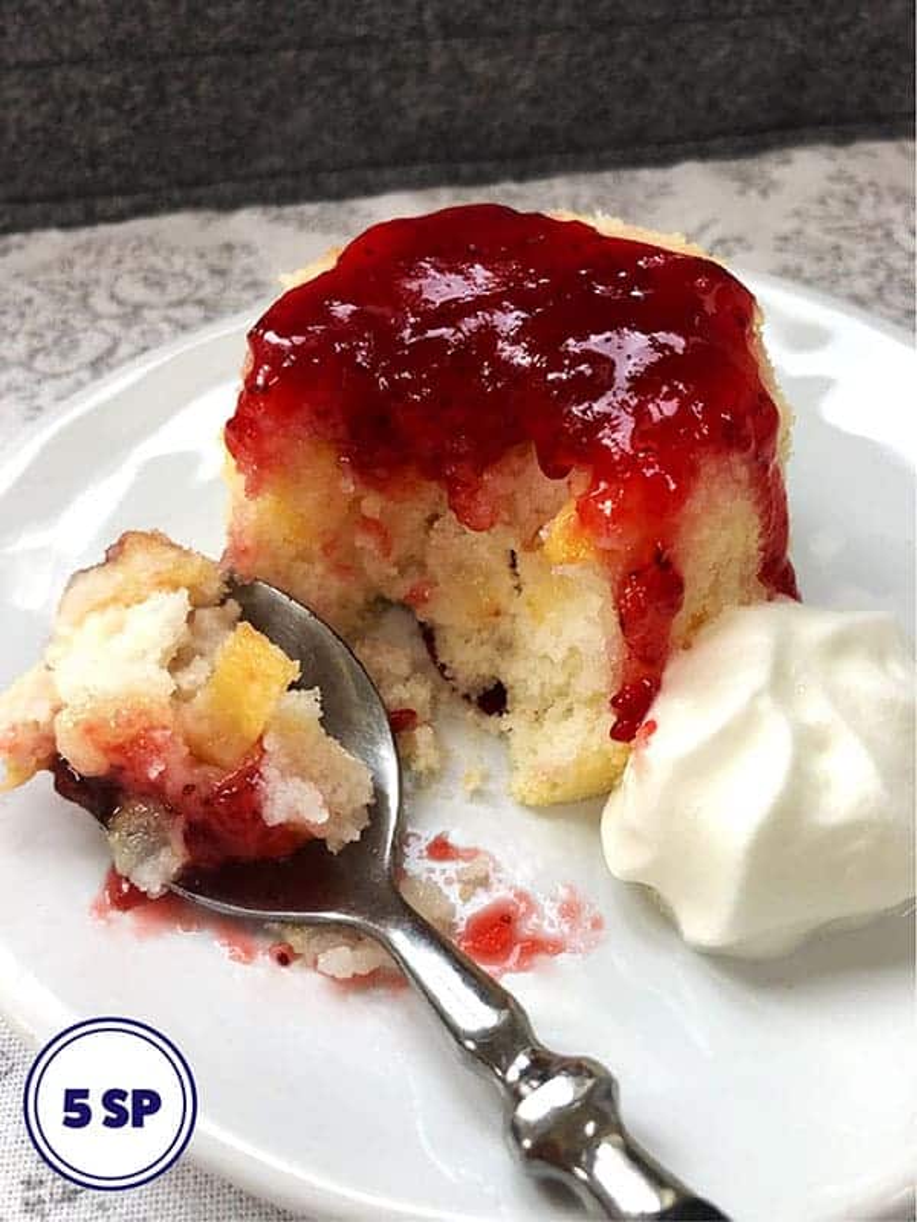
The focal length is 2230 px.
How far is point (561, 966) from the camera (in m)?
0.274
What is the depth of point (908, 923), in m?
0.274
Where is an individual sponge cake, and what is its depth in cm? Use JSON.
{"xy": [515, 462], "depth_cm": 29.7}
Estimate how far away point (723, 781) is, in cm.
27.1
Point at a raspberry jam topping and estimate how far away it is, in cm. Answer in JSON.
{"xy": [529, 375], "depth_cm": 29.0}
